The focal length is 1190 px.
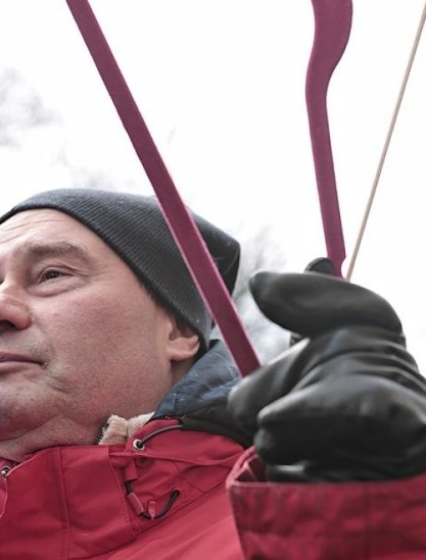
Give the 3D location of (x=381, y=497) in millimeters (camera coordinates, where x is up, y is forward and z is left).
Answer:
(-241, 1333, -187)

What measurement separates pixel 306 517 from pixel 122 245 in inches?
46.5

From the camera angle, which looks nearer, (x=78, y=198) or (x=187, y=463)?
(x=187, y=463)

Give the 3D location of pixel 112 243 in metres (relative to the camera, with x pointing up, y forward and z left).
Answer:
(0.08, 2.44, 0.21)

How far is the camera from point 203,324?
256cm

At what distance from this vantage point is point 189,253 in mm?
1513

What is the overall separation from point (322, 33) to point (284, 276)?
453 mm

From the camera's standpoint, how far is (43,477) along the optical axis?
2.09 metres

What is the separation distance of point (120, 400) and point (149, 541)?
0.30 meters

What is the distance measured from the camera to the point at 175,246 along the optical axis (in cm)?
254

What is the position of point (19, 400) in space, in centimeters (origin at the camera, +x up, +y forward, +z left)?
(-22, 216, 35)

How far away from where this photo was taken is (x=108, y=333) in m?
2.31

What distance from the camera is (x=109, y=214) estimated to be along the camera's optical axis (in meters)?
2.51

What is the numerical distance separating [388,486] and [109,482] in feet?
2.75

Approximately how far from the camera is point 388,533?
1345mm

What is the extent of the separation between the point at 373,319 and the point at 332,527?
9.5 inches

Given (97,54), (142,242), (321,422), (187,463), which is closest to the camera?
(321,422)

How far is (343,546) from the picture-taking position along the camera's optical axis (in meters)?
1.35

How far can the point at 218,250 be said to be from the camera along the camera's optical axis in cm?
277

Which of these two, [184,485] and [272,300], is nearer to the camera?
[272,300]

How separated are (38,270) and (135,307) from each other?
0.21 m

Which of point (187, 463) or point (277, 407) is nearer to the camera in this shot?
point (277, 407)

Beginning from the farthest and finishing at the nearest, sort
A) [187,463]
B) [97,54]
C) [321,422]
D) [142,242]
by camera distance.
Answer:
[142,242], [187,463], [97,54], [321,422]
